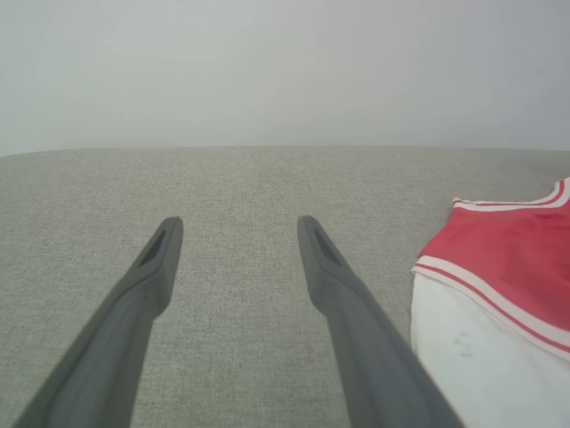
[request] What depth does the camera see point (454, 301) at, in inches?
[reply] It's roughly 7.7 in from the lens.
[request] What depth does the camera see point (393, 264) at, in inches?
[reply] It's roughly 8.5 in from the lens.
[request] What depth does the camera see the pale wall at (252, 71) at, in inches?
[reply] It's roughly 19.5 in from the lens.
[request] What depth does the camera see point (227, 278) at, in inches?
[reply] It's roughly 7.7 in from the lens.
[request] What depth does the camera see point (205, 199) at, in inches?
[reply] It's roughly 10.5 in from the lens.
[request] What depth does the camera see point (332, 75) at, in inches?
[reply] It's roughly 20.3 in from the lens.
